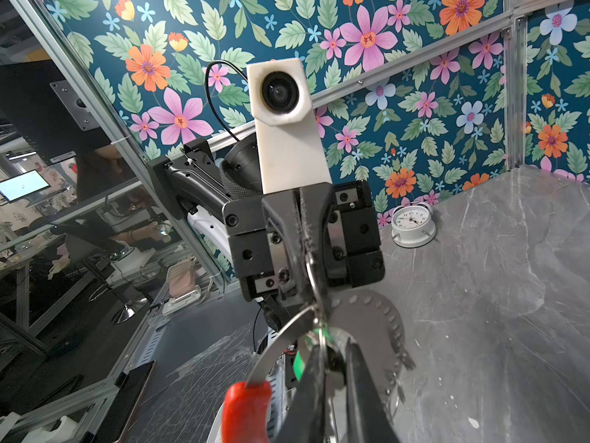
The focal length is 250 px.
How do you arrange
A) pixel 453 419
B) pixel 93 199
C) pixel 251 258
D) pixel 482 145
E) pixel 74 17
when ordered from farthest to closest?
1. pixel 93 199
2. pixel 482 145
3. pixel 74 17
4. pixel 453 419
5. pixel 251 258

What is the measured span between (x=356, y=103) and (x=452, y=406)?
642mm

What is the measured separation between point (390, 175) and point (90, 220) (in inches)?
35.69

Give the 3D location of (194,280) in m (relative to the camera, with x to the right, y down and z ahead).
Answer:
(-0.326, 0.184, 0.905)

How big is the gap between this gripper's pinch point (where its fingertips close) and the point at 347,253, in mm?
85

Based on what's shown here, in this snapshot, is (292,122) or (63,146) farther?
(63,146)

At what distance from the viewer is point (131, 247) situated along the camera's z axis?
1.254 metres

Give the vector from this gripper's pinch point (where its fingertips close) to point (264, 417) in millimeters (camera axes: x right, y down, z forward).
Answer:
(-26, 26, 11)

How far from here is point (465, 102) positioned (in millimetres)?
650

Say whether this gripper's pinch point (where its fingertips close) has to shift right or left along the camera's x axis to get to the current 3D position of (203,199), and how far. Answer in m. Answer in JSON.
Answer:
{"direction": "left", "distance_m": 0.138}

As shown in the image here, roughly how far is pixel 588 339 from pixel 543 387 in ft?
0.334

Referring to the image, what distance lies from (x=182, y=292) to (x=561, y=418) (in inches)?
35.55

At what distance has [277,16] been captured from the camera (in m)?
0.576

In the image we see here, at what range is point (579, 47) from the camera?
43.9 centimetres

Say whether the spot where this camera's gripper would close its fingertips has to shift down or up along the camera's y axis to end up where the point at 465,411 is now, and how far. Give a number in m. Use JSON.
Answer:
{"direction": "down", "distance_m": 0.201}

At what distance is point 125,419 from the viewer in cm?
59.2

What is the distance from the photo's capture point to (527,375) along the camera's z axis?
30.9cm

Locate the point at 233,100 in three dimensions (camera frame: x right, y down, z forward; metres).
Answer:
(-0.148, -0.288, 0.650)

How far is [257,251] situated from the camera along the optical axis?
174 millimetres

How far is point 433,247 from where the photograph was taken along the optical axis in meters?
0.573

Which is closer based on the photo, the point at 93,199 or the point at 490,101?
the point at 490,101

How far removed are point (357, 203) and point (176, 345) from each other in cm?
71.3

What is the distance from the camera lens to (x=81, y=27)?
1.928ft

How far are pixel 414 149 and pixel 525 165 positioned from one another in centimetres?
36.5

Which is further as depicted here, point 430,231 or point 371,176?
point 371,176

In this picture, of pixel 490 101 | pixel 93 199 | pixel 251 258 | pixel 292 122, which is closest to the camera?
pixel 292 122

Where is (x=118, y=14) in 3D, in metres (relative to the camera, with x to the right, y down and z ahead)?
(-0.363, -0.408, 0.579)
